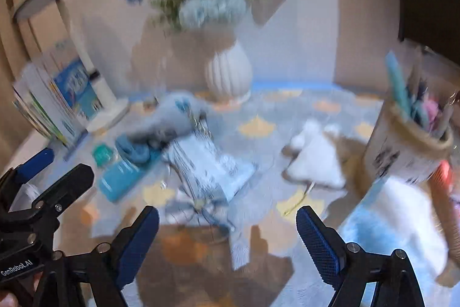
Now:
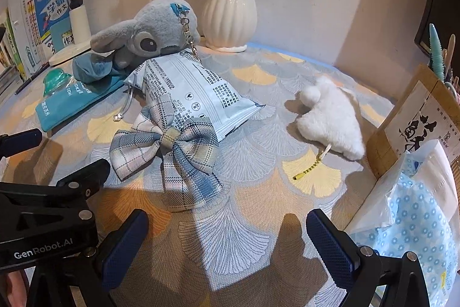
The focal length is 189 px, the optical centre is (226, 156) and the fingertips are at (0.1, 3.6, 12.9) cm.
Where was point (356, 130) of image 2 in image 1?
[335, 167]
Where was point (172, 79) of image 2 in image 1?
[193, 161]
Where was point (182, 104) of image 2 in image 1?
[203, 180]
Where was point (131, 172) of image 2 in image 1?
[180, 226]
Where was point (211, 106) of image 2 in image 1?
[222, 177]
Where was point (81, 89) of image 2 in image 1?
[130, 167]
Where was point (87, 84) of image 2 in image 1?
[134, 163]
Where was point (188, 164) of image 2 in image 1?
[212, 219]
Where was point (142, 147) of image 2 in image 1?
[184, 211]
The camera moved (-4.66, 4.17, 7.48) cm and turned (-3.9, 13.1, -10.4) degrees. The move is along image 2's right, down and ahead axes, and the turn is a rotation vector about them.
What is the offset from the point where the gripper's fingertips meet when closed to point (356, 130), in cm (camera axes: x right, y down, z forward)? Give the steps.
Same point in image 1: (335, 167)
Lens distortion: too large to triangulate
Depth by eye: about 14.8 cm
Right of the camera: about 12.5 cm
Down from the camera: about -2.5 cm
Offset = (right, down, depth) - fingertips = (12.5, -2.5, 14.8) - (0.1, 3.6, 12.9) = (12.4, -6.1, 1.9) cm
Between the fingers? no
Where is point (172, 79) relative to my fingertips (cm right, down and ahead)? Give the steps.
Same point in image 1: (193, 161)
Lens distortion: too large to triangulate
Depth by eye: about 14.1 cm
Right of the camera: about -4.4 cm
Down from the camera: about -6.3 cm
Offset = (right, down, depth) - fingertips = (-4.4, -6.3, 14.1) - (0.1, 3.6, 12.9) = (-4.5, -9.9, 1.2) cm
Between the fingers? no
